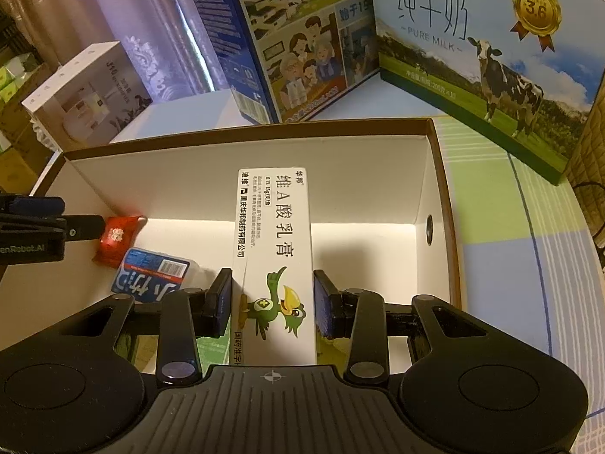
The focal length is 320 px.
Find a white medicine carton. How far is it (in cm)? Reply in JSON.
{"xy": [273, 322], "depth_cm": 12.3}
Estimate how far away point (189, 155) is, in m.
0.25
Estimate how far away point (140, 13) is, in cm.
114.7
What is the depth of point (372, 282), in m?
0.25
